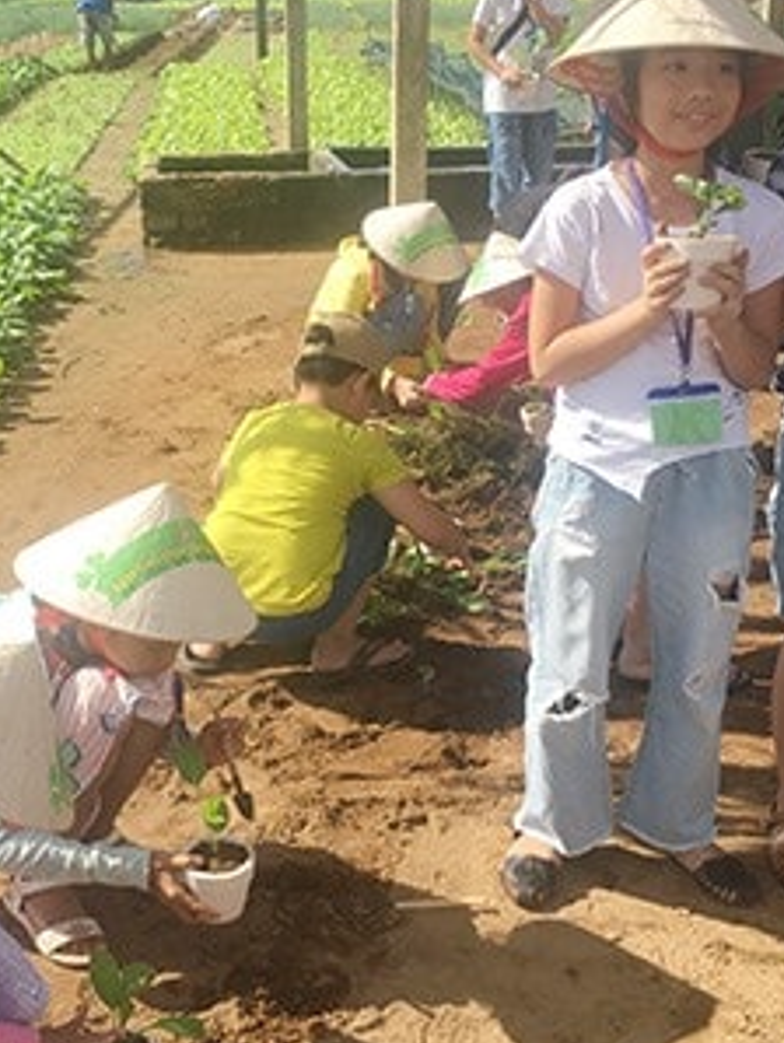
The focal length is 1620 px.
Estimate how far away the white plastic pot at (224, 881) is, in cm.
306.1
